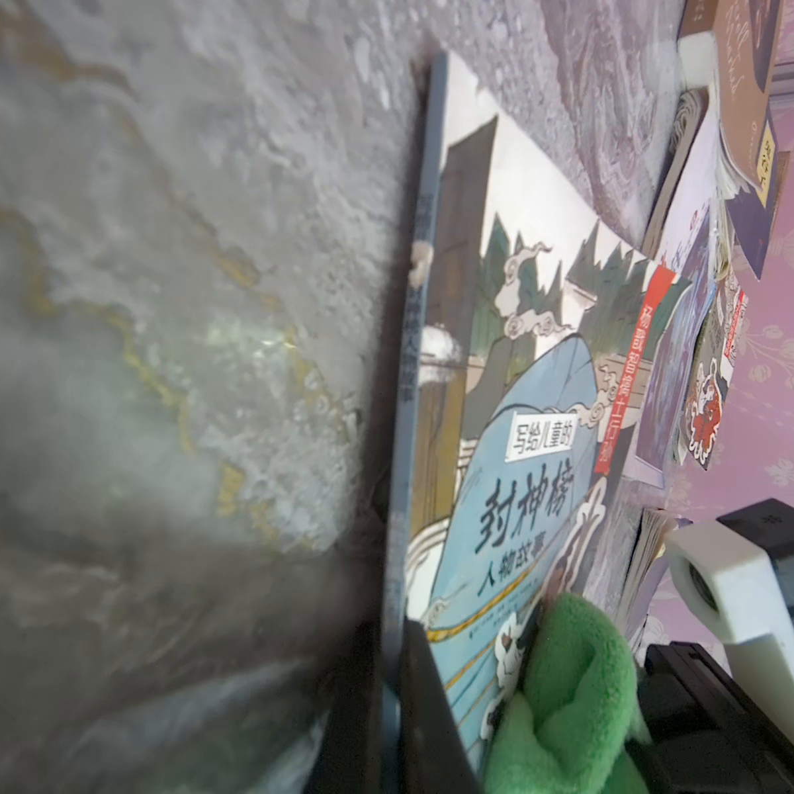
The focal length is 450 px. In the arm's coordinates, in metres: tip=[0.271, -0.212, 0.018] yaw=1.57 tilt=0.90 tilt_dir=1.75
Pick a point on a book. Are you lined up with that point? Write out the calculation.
Book: at (540, 307)
Spot straight below the gripper: (372, 627)
Offset right in the picture ≈ 0.068 m
Offset up in the picture ≈ 0.059 m
Picture right, in the arm's axes = (cos(yaw), sin(yaw)) = (cos(1.57), sin(1.57)) = (0.001, 1.000)
Picture up, in the arm's axes = (-sin(yaw), cos(yaw)) = (-1.000, 0.001)
Move = offset right * picture right + offset up * picture up = 0.068 * (0.001, 1.000) + 0.059 * (-1.000, 0.001) = (-0.059, 0.068) m
Goal = tip + move = (0.271, -0.212) + (-0.059, 0.068) = (0.212, -0.144) m
Distance to move = sqrt((-0.059)^2 + 0.068^2) = 0.090 m
Lined up (within 0.02 m)? 0.090 >= 0.02, so no
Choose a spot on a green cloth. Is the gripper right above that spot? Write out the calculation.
Green cloth: at (572, 715)
Spot straight below the gripper: (372, 627)
Offset right in the picture ≈ 0.075 m
Offset up in the picture ≈ -0.079 m
Picture right, in the arm's axes = (cos(yaw), sin(yaw)) = (cos(1.57), sin(1.57)) = (0.001, 1.000)
Picture up, in the arm's axes = (-sin(yaw), cos(yaw)) = (-1.000, 0.001)
Move = offset right * picture right + offset up * picture up = 0.075 * (0.001, 1.000) + (-0.079) * (-1.000, 0.001) = (0.079, 0.075) m
Goal = tip + move = (0.271, -0.212) + (0.079, 0.075) = (0.350, -0.137) m
Distance to move = sqrt(0.079^2 + 0.075^2) = 0.109 m
Lined up (within 0.02 m)? 0.109 >= 0.02, so no
